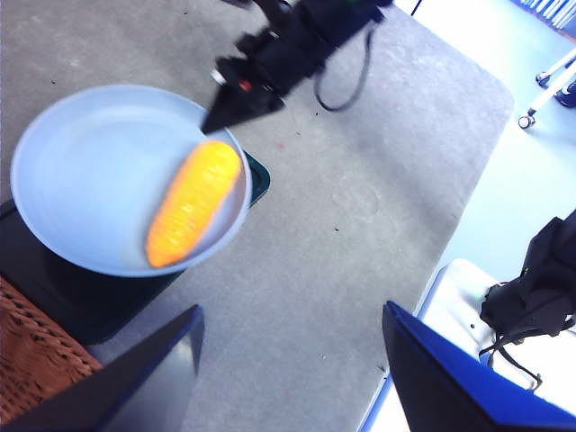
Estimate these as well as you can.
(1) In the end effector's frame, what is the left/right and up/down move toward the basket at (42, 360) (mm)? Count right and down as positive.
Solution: (-188, 136)
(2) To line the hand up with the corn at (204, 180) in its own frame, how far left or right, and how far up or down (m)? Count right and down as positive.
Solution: (-0.092, 0.039)
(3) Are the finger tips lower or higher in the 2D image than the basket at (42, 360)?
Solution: higher
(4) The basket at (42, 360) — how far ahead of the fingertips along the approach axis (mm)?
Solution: 142
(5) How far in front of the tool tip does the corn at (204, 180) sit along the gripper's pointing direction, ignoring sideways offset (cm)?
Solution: 29.2
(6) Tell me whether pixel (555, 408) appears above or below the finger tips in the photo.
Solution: below
